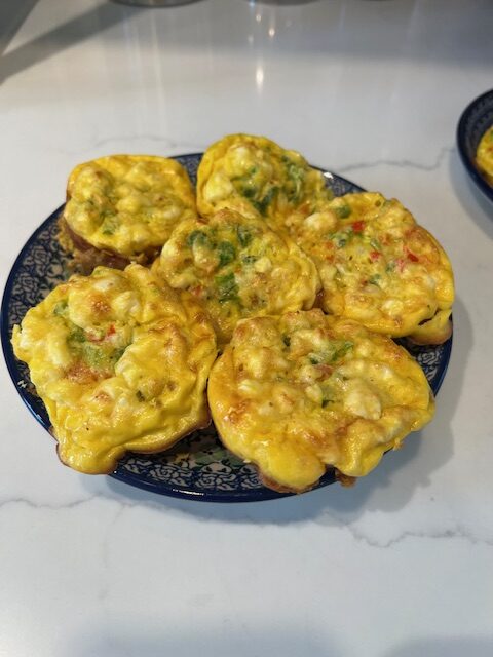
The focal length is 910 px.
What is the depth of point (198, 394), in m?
0.382
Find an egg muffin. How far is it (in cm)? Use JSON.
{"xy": [314, 397], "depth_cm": 37.5}
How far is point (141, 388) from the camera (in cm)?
37.1
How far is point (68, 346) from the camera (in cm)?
38.5
